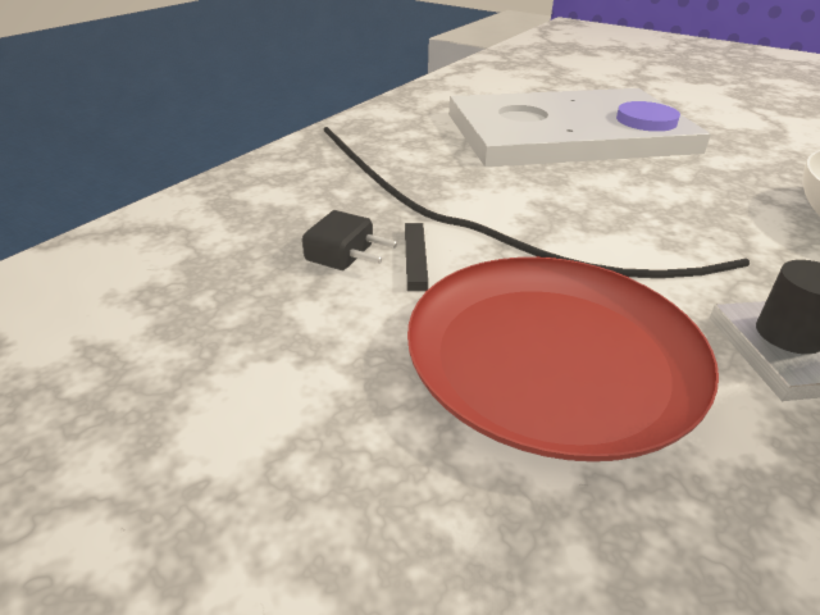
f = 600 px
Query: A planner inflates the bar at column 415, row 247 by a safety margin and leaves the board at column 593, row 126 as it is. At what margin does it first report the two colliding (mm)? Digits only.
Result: 113
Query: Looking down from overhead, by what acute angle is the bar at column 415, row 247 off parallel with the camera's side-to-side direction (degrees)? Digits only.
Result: 89
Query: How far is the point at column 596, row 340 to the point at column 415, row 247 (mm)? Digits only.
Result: 118
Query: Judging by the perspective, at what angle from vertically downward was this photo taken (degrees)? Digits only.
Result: 53
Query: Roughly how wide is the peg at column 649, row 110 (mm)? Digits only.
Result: 49
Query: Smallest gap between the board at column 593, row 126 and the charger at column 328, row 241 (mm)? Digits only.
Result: 142
